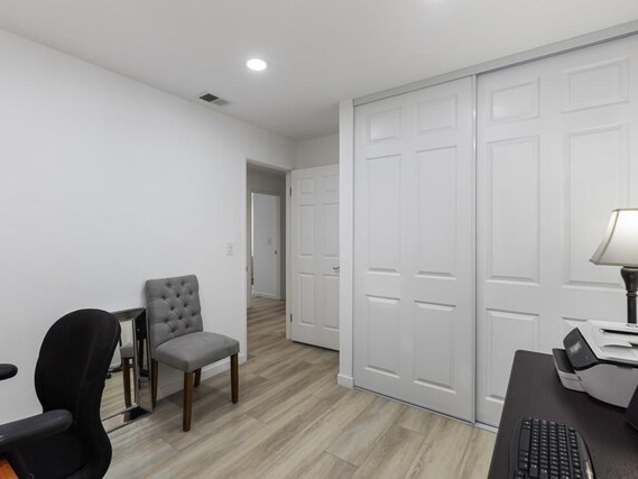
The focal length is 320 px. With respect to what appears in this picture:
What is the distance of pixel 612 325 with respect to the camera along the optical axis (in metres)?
1.33

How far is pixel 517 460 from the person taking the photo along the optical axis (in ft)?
2.41

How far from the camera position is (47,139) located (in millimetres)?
1946

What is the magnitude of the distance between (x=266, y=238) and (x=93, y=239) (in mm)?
4388

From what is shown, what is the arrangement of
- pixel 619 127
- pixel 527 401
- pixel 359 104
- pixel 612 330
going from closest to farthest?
1. pixel 527 401
2. pixel 612 330
3. pixel 619 127
4. pixel 359 104

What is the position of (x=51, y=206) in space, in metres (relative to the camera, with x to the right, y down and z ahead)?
(-1.69, -0.20, 1.96)

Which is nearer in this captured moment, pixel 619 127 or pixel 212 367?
pixel 619 127

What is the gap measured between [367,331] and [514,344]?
41.6 inches

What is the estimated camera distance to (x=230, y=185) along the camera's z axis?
125 inches

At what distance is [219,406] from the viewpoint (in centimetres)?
248

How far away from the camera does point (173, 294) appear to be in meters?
2.57

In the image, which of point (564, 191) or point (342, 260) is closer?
point (564, 191)

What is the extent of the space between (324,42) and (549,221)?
1.79 m

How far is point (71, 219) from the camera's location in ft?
6.72

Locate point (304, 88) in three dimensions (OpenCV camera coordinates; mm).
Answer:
(-122, -1217, 2603)

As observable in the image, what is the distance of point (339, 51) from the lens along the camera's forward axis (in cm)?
209

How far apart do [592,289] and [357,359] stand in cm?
171

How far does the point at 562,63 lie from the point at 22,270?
11.5ft

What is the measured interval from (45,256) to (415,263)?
252 cm

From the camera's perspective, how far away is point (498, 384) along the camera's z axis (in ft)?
7.40

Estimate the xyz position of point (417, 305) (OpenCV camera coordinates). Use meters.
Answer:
(0.76, 0.51, 2.54)

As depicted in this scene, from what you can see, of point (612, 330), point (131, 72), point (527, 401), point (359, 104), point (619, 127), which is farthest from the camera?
point (359, 104)

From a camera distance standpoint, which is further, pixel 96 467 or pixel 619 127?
pixel 619 127
